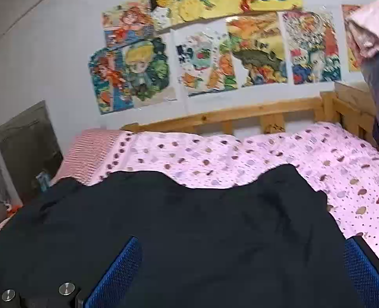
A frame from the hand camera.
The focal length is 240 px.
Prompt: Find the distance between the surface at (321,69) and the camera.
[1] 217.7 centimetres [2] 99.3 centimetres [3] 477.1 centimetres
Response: [2] 99.3 centimetres

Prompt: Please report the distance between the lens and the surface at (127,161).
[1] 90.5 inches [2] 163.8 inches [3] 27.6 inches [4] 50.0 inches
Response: [3] 27.6 inches

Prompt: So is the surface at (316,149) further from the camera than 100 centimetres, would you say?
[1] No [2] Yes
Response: [1] No

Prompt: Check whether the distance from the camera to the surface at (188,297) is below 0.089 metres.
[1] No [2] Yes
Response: [1] No

